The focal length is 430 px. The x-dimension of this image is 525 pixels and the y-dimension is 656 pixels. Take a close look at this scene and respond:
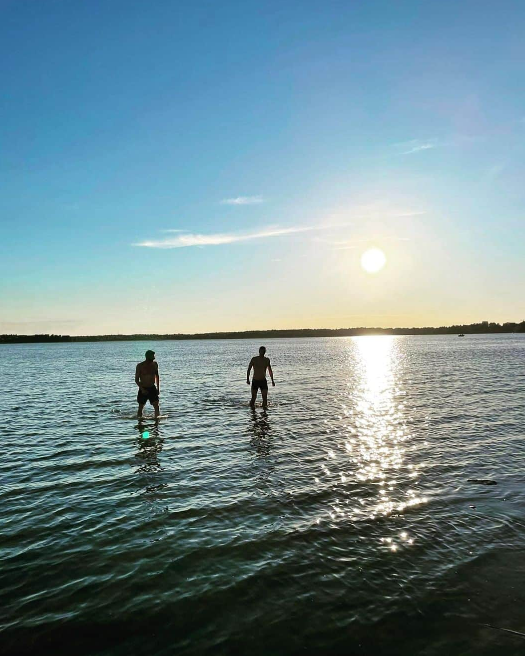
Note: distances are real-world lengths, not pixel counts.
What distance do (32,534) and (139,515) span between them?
6.56 ft

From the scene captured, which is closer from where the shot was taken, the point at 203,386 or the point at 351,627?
the point at 351,627

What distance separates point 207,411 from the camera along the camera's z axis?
2272cm

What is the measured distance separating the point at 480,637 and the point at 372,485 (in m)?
5.56

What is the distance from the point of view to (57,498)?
33.7 ft

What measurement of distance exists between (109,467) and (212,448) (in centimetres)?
347

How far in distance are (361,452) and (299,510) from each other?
5.36 metres

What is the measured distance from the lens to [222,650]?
510 centimetres

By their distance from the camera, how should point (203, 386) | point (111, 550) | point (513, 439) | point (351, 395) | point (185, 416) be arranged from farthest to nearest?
point (203, 386), point (351, 395), point (185, 416), point (513, 439), point (111, 550)

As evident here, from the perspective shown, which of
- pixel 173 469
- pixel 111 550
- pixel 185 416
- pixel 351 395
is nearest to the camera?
pixel 111 550

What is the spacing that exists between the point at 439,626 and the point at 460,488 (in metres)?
5.69

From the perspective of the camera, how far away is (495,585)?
6380 millimetres

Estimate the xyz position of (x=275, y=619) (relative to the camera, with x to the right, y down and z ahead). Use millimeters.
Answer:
(176, 3815, 5675)

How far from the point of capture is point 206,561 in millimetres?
7183

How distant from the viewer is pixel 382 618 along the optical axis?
18.5 feet

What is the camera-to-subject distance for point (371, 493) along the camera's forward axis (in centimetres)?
1022

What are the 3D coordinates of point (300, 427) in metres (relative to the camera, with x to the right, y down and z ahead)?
(1.63, 4.25, 18.44)

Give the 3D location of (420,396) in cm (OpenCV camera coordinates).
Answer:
(1024, 445, 2813)

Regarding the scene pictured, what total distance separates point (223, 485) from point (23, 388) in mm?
31149

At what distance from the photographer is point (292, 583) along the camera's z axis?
21.3 feet

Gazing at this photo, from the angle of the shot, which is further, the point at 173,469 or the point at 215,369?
the point at 215,369

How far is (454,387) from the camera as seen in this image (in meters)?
31.7

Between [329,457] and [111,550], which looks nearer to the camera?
[111,550]
